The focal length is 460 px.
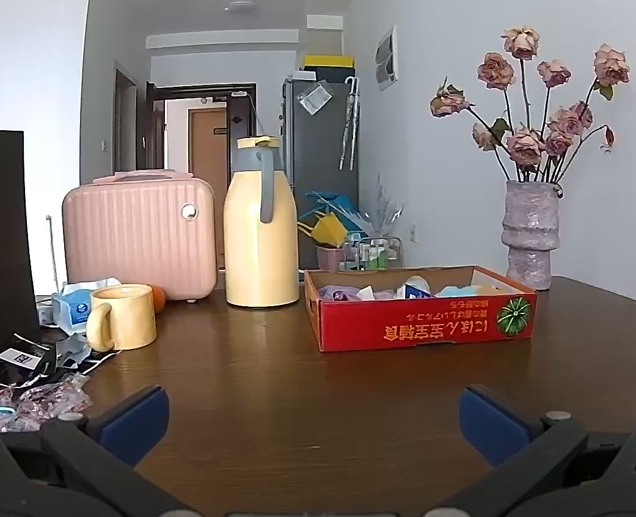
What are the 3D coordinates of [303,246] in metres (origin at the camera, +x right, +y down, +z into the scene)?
(-0.108, -0.092, 3.523)

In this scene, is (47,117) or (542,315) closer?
(542,315)

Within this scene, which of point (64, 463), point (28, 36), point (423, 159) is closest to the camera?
point (64, 463)

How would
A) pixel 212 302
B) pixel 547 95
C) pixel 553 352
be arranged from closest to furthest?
pixel 553 352 < pixel 212 302 < pixel 547 95

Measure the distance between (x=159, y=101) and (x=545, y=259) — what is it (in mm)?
4688

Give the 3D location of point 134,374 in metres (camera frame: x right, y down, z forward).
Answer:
(-0.224, 0.140, 0.514)

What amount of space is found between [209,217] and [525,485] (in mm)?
806

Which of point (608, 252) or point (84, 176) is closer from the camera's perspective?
point (608, 252)

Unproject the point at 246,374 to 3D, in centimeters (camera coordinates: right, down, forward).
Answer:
(-8.5, 13.7, 52.4)

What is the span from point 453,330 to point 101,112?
130.35 inches

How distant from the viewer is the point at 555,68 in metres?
0.71

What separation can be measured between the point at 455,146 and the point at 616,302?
1135 millimetres

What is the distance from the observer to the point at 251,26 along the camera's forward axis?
4307 mm

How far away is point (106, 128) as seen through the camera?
10.642ft

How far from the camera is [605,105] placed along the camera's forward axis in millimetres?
890

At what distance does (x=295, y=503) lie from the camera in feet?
0.95

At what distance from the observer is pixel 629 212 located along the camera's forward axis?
2.797 ft

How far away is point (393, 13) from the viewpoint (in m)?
2.40

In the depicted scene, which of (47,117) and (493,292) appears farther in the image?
(47,117)

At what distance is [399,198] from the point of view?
253.9 cm

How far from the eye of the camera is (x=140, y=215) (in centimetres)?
79.7

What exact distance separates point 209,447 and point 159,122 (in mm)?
4843

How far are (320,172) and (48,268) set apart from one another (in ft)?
6.92
